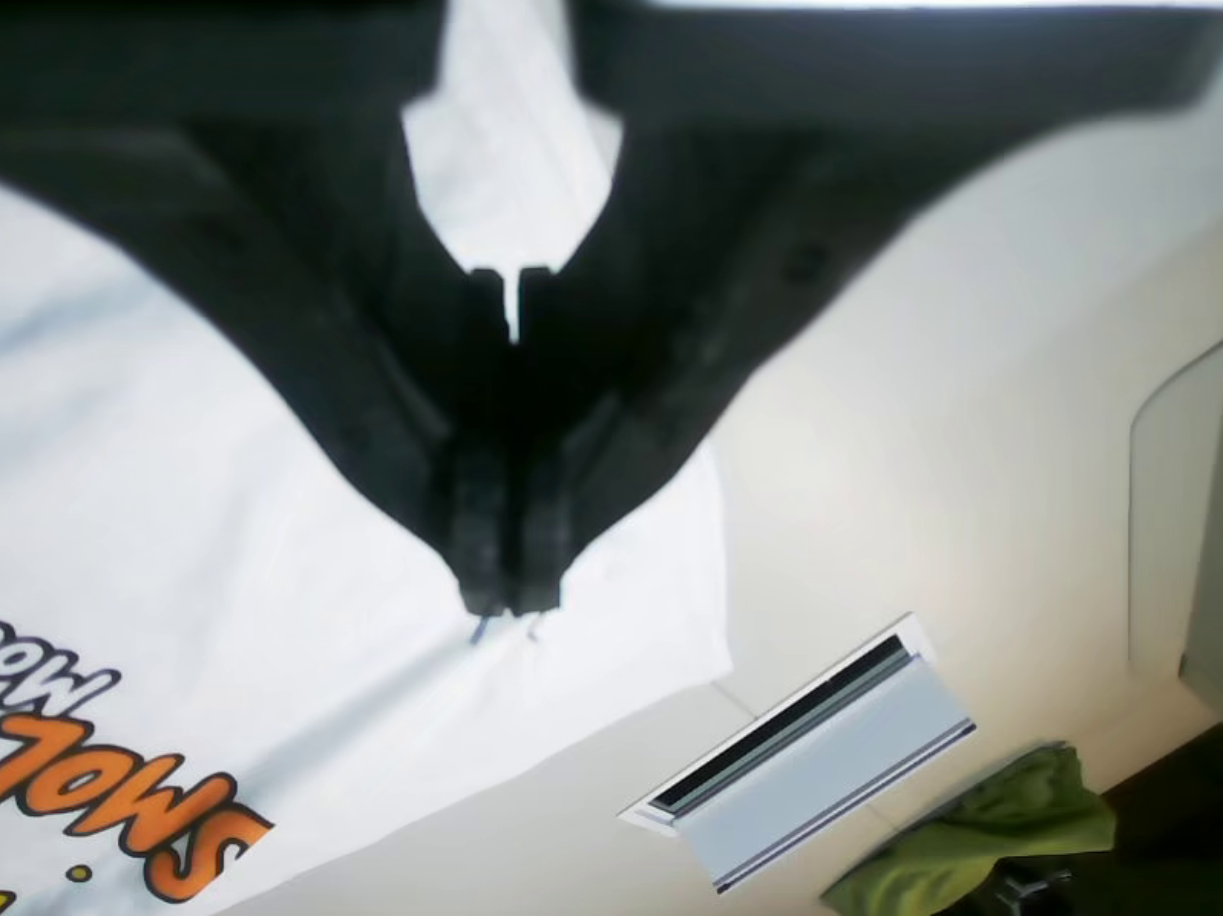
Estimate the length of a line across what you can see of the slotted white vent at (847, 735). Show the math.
Real size ≈ 25.0 cm
Opposite edges: (689, 845), (936, 675)
Size in the image = √((936 - 689)² + (845 - 675)²) = 300 px
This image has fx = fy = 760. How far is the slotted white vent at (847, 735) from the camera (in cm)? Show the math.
Distance from the camera = focal length · real size / size in the image = 760 · 25.0 / 300 = 63.3 cm
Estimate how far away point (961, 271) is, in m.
0.330
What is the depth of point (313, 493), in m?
0.265
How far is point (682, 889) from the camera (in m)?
0.770
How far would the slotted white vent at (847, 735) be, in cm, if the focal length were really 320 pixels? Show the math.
Distance from the camera = focal length · real size / size in the image = 320 · 25.0 / 300 = 26.7 cm
